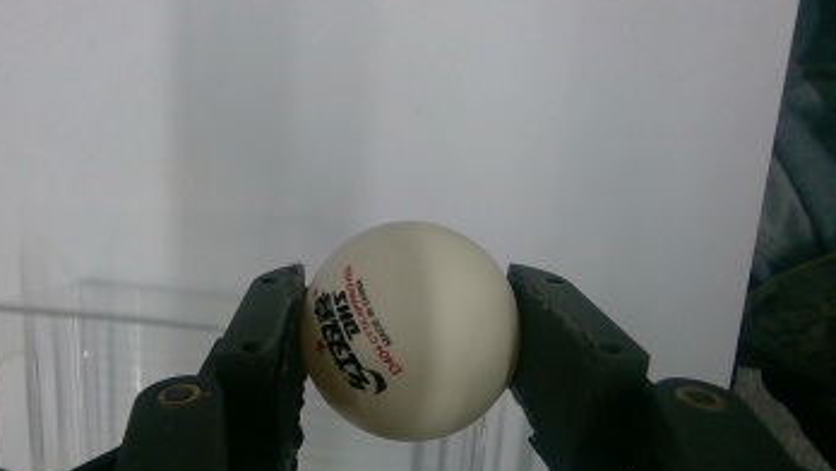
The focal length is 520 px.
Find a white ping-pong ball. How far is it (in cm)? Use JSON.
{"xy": [409, 330], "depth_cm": 7.6}
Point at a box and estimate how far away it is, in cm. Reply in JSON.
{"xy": [92, 347], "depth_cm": 34.6}
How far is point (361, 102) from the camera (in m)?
0.28
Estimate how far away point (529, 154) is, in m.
0.27
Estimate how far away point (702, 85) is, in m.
0.25
